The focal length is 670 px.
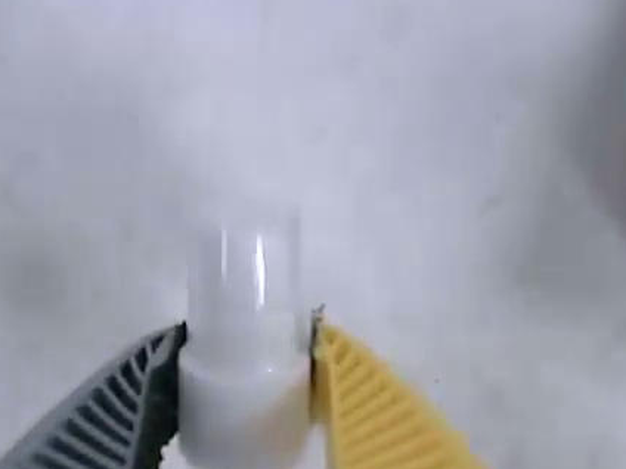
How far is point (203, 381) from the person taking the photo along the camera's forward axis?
0.110 m

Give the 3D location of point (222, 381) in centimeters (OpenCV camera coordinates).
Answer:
(-1.5, 2.4, 11.0)

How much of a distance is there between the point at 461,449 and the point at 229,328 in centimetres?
4.1

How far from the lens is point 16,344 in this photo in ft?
0.463

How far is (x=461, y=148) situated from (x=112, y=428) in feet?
0.332

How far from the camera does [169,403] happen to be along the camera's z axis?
0.113 m

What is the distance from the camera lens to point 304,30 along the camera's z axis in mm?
152

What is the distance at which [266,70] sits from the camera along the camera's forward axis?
0.151 m

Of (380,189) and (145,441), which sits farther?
(380,189)

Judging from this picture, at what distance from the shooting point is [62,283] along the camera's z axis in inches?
5.63

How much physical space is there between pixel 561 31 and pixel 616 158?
3.2 centimetres

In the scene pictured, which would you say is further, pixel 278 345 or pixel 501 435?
pixel 501 435

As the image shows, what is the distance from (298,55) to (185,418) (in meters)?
0.084

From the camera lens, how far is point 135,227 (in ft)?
0.478

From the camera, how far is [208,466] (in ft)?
0.369

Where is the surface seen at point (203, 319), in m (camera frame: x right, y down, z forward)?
(-0.019, 0.015, 0.115)

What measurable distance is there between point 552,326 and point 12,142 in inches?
5.11

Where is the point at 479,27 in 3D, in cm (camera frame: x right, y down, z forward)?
(3.8, -4.8, 15.9)

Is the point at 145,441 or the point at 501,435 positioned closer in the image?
the point at 145,441

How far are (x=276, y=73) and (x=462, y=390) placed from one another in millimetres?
85

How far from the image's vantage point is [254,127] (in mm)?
150
